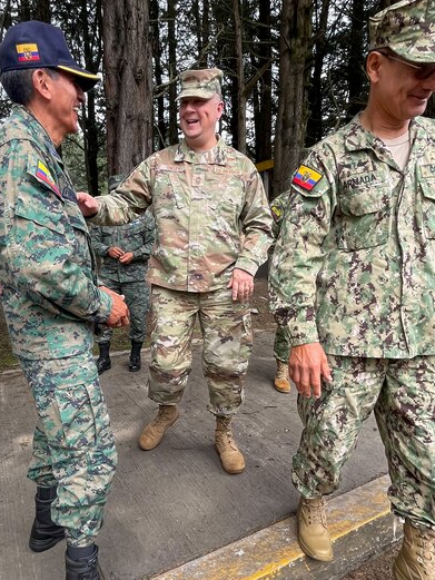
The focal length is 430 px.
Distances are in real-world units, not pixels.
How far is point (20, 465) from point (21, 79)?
89.4 inches

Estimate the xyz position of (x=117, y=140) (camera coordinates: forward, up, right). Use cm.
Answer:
(506, 174, -118)

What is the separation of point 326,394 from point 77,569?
1.21 metres

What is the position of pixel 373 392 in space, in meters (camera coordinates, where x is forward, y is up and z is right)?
(1.89, -0.44, 0.66)

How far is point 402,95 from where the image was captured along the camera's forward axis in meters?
1.69

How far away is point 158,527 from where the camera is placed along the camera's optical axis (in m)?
2.19

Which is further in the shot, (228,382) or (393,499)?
(228,382)

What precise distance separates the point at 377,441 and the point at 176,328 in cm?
163

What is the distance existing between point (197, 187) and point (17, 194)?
55.6 inches

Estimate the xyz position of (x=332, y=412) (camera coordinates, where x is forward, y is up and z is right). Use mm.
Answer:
(1855, -519, 479)

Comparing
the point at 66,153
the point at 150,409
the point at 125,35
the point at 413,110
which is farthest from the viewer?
the point at 66,153

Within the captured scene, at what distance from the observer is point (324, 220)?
181 cm

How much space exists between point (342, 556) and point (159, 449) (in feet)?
4.30

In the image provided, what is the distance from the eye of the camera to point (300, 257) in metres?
1.80

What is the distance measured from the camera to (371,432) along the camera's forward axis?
3.23 metres

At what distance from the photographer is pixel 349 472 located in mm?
2688

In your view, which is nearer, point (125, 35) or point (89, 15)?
point (125, 35)

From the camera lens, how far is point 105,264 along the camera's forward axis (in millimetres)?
4389

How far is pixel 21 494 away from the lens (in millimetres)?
2410

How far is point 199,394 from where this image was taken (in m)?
3.79

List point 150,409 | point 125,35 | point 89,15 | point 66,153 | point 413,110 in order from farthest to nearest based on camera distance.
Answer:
point 66,153 → point 89,15 → point 125,35 → point 150,409 → point 413,110

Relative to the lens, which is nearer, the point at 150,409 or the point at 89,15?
the point at 150,409

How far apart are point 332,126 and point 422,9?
1290 centimetres
